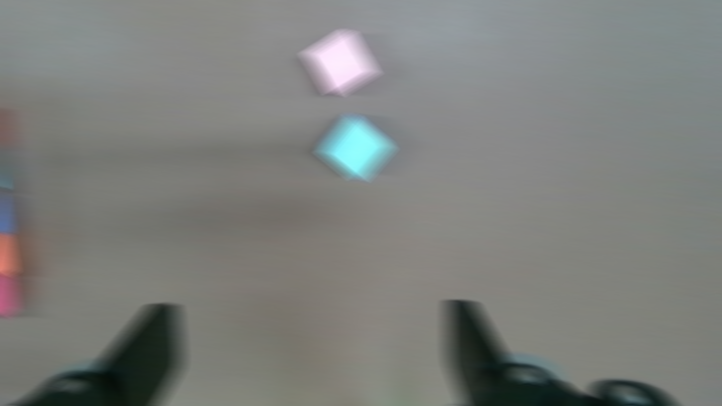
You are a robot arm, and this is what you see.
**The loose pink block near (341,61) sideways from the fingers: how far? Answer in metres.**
Right: 0.012 metres

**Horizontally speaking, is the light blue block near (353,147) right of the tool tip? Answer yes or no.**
Yes

